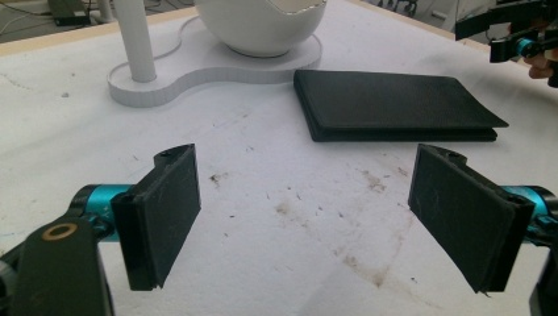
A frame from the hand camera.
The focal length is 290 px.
Looking through the camera, the surface at (467, 248) is about 7.8 cm away.
Looking through the camera, the surface at (171, 186) is about 8.4 cm away.
Looking through the camera, the surface at (263, 258) is about 15.9 cm away.
